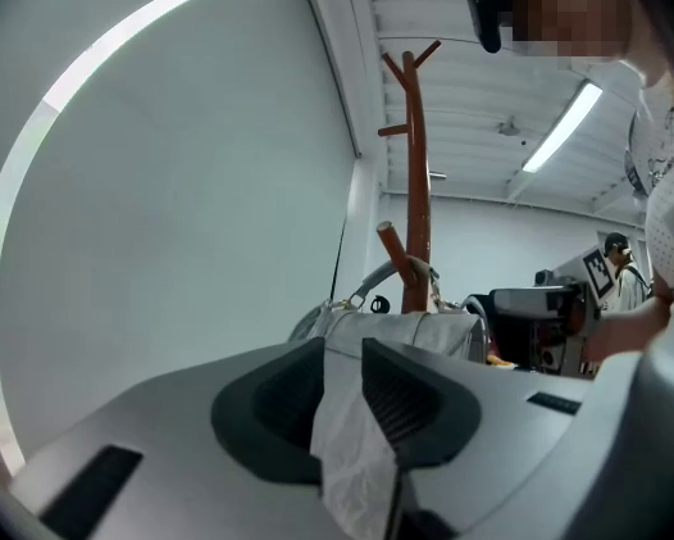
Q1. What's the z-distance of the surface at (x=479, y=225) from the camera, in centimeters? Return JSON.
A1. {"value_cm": 243.6}

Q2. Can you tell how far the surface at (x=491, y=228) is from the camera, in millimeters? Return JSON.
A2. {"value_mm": 2390}

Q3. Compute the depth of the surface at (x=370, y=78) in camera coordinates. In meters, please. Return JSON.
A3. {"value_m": 1.086}

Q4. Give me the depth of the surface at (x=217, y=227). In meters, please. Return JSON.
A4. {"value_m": 0.461}

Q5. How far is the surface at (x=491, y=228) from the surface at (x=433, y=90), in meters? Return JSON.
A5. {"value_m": 2.127}

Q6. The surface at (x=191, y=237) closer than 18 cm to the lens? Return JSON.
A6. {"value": false}

